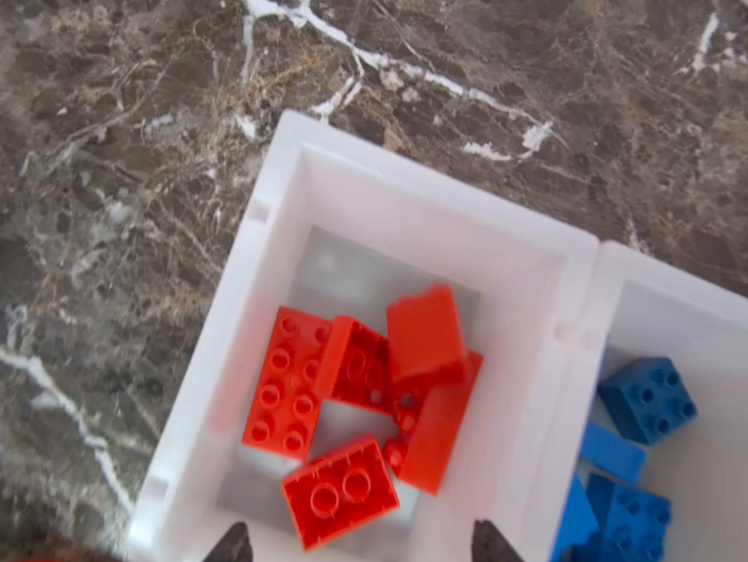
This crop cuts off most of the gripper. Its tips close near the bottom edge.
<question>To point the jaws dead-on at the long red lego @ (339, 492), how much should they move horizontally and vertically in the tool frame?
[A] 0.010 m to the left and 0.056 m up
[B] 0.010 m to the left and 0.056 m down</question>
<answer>[B]</answer>
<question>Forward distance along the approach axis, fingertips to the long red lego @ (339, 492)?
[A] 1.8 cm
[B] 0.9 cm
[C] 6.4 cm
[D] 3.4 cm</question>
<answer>[C]</answer>
